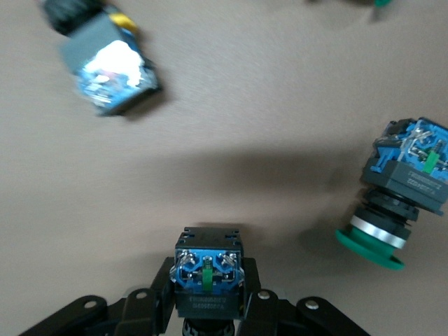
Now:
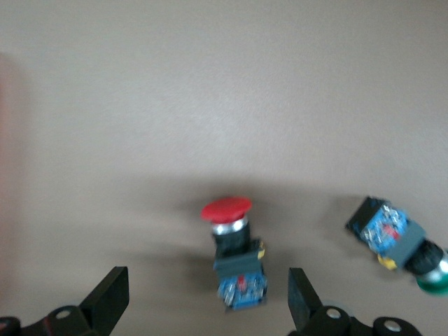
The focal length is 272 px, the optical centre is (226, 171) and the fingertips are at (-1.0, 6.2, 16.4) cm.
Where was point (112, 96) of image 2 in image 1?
out of view
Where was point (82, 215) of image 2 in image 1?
out of view
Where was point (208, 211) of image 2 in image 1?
out of view
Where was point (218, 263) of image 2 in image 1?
[65, 44]
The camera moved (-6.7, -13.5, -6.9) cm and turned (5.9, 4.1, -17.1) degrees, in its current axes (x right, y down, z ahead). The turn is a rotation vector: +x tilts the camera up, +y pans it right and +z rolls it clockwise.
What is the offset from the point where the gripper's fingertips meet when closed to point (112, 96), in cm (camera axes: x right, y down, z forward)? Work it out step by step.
In image 1: out of view, so can't triangulate
Estimated depth ≈ 21.8 cm
Right of the camera = (x - centre x) · depth / focal length = (112 - 226) · 21.8 / 272 = -9.1 cm
Down from the camera = (y - centre y) · depth / focal length = (96 - 171) · 21.8 / 272 = -6.0 cm
Offset = (right, down, depth) - fingertips = (-9.1, -6.0, 21.8) - (-1.0, 6.2, 16.4) = (-8.1, -12.2, 5.4) cm
If I closed now, would that point be between the fingertips? no
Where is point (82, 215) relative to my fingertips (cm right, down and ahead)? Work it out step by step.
In image 1: out of view, so can't triangulate
Estimated depth ≈ 22.4 cm
Right of the camera ≈ -12.0 cm
Down from the camera ≈ 3.7 cm
Offset = (right, down, depth) - fingertips = (-12.0, 3.7, 22.4) - (-1.0, 6.2, 16.4) = (-11.0, -2.5, 6.0) cm
If I closed now, would that point be between the fingertips? no
